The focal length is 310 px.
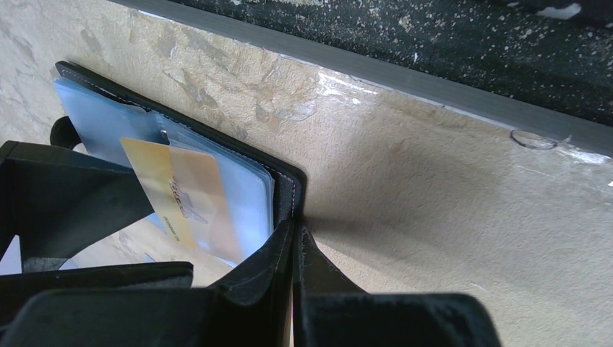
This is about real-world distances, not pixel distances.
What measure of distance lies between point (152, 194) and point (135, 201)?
0.01 metres

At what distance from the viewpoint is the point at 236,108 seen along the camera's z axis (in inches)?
4.96

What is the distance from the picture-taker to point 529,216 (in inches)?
3.52

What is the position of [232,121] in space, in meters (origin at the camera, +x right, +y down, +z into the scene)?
(-0.034, -0.023, 0.132)

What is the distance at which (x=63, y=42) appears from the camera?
0.17 meters

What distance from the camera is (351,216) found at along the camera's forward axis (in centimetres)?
12.8

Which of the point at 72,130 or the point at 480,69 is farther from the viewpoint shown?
the point at 72,130

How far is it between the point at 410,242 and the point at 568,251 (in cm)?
4.8

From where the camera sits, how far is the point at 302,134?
0.380ft

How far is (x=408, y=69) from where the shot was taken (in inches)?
3.87

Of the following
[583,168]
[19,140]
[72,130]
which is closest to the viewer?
[583,168]

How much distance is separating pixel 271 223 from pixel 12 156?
0.13 m

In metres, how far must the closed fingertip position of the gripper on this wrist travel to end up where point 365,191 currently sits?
0.05

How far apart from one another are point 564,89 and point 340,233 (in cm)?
9.3

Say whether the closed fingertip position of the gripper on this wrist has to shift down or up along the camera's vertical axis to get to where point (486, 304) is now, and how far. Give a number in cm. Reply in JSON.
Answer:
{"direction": "down", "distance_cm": 2.5}

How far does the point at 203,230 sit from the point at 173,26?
110 mm

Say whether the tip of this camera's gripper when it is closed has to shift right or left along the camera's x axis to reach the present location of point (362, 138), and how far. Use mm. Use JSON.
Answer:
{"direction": "right", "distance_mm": 25}

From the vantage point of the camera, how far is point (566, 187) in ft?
0.26

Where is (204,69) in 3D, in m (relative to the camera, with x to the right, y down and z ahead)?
(-0.042, -0.042, 0.122)

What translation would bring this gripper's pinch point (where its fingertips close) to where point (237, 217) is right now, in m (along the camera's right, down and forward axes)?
(-0.029, -0.003, 0.008)

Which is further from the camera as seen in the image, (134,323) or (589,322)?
(589,322)

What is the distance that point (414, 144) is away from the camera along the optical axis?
9.5 cm

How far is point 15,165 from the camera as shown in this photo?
14.6cm

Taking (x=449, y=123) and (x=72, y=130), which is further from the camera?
(x=72, y=130)

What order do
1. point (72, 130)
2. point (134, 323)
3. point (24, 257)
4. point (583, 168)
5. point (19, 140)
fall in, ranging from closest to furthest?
point (134, 323) < point (583, 168) < point (24, 257) < point (72, 130) < point (19, 140)

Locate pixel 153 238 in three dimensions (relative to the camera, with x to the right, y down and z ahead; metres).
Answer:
(-0.148, 0.059, 0.290)
